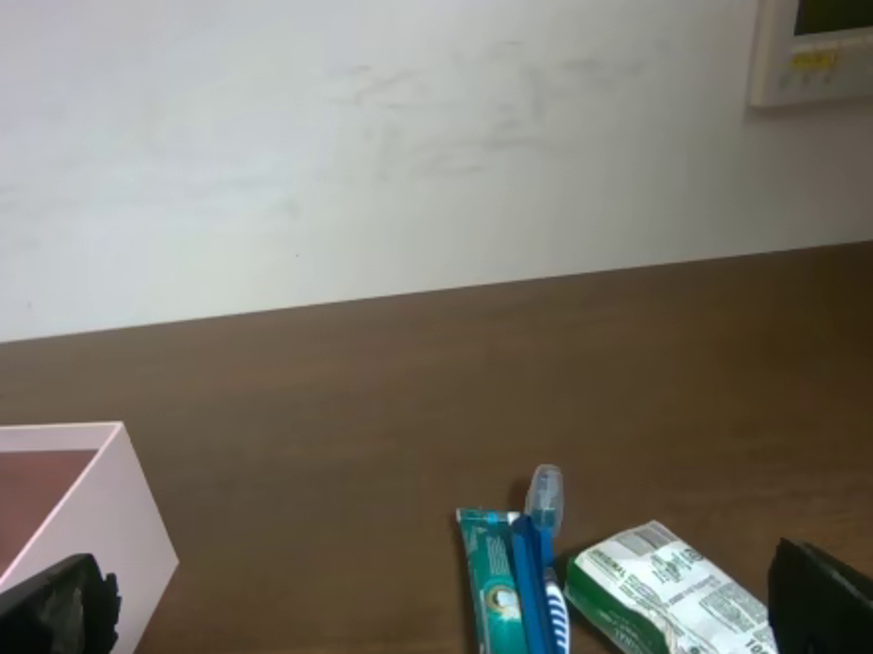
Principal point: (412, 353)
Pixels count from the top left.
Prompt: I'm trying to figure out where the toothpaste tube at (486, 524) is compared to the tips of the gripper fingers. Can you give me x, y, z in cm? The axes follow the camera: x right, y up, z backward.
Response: (3.8, -5.2, -23.3)

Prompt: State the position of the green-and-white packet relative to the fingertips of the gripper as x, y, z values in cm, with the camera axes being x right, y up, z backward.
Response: (10.4, -6.8, -14.9)

